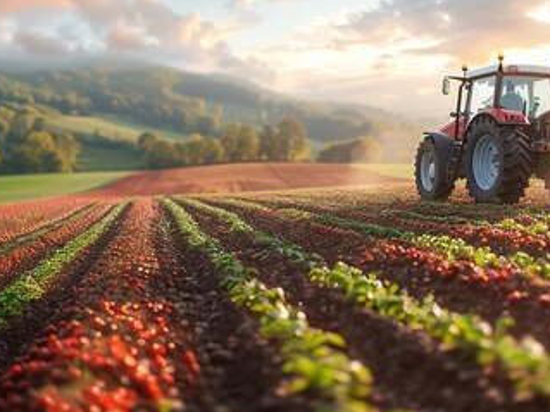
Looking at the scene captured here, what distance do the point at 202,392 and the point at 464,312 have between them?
3081 mm

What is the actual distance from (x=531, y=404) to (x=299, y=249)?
7.92m

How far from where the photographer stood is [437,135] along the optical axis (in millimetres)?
17284

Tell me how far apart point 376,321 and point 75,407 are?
3049mm

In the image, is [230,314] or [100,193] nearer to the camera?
[230,314]

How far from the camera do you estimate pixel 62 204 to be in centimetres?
4295

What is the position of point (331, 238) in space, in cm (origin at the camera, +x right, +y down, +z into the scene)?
(125, 71, 1231)

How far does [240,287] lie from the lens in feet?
26.4

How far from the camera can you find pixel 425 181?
19.1 meters

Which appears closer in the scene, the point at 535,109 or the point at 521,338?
the point at 521,338

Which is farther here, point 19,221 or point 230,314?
point 19,221

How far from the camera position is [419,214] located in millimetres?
14894

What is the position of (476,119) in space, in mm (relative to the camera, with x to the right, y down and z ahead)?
(5425, -2313, 14979)

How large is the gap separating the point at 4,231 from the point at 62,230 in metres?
3.60

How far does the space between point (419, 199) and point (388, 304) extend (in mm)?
13967

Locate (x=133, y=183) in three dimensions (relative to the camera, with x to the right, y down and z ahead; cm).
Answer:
(-1487, -239, 6272)

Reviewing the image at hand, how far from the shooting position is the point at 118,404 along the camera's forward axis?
4661mm

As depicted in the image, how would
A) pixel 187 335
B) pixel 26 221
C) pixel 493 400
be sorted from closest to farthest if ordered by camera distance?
pixel 493 400, pixel 187 335, pixel 26 221

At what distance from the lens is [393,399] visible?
4.45m

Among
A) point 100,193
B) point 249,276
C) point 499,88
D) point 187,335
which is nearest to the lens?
point 187,335

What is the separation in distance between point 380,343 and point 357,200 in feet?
59.2

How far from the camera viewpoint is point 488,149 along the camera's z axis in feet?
48.5

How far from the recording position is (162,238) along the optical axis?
1660cm
